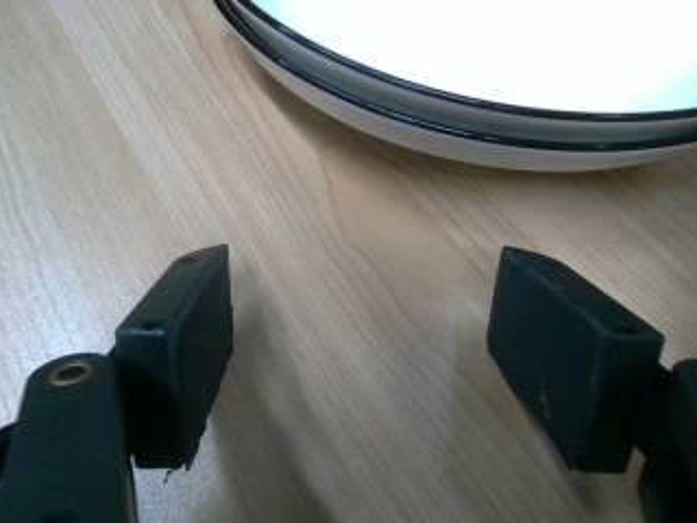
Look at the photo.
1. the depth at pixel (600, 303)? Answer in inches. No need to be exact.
Its depth is about 3 in.
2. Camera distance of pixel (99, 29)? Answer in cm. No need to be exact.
I'd say 16 cm.
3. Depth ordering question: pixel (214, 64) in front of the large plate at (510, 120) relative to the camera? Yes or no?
no
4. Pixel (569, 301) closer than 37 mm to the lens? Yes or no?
no
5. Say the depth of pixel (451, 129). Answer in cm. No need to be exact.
I'd estimate 10 cm.
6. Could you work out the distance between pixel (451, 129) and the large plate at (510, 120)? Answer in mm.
Estimated: 11 mm.
